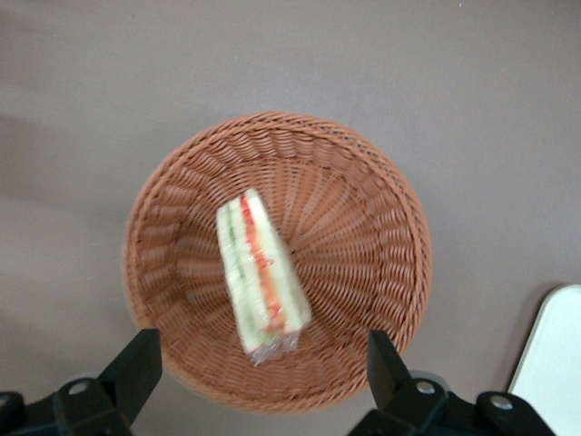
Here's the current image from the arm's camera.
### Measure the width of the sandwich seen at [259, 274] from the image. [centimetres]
5.7 centimetres

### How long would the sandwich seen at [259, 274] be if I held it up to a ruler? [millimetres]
146 millimetres

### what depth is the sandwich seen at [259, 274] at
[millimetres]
289 millimetres

